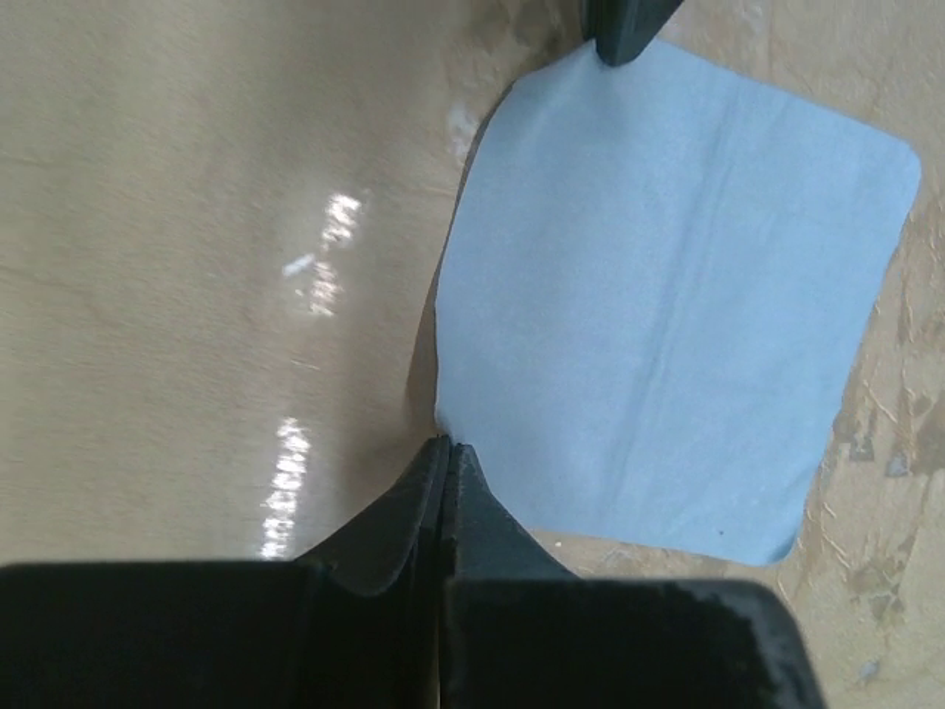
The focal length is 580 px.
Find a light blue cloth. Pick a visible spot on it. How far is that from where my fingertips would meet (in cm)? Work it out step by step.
Where the fingertips would meet: at (450, 454), depth: about 14.8 cm
Light blue cloth: at (674, 240), depth: about 16.4 cm
Forward = object depth - fingertip depth = 16.4 - 14.8 = 1.6 cm
Right of the fingertips: about 6.3 cm
Down from the fingertips: about -5.8 cm
Distance = sqrt(forward^2 + right^2 + down^2) = sqrt(1.6^2 + 6.3^2 + (-5.8)^2) = 8.7 cm
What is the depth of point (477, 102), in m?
0.153
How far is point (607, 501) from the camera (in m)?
0.176
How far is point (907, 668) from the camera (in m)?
0.206
